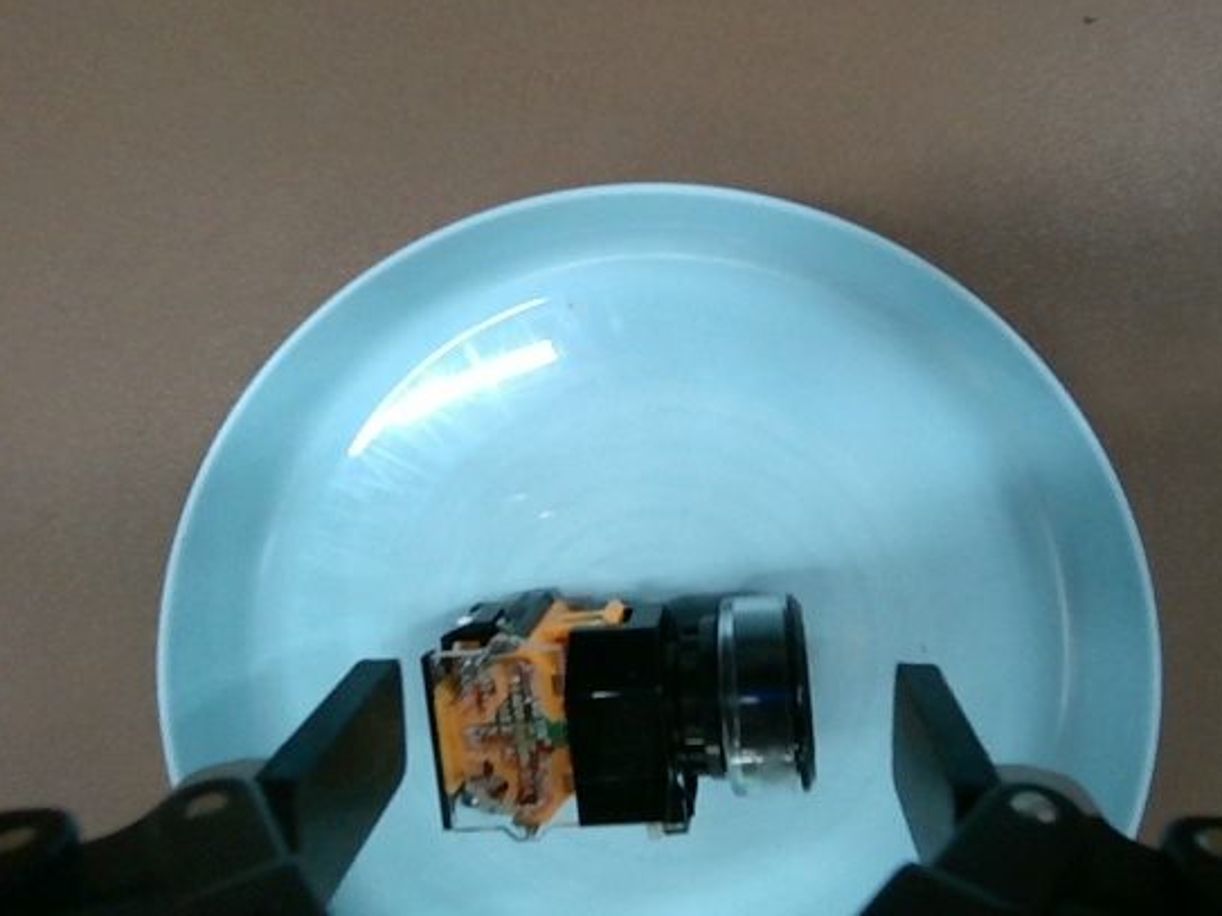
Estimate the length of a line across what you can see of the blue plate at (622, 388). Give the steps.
True size ≈ 17.6 cm
Edge pixels: (174, 550), (1139, 550)
Size in pixels = 1139 − 174 = 965 px
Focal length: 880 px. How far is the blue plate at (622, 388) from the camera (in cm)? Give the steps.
Depth = focal length × true size / size in pixels = 880 × 17.6 / 965 = 16.0 cm
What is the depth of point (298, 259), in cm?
17.6
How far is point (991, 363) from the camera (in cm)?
15.9
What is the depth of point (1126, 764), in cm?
16.1
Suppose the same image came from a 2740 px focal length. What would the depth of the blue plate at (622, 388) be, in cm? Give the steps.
Depth = focal length × true size / size in pixels = 2740 × 17.6 / 965 = 50.0 cm
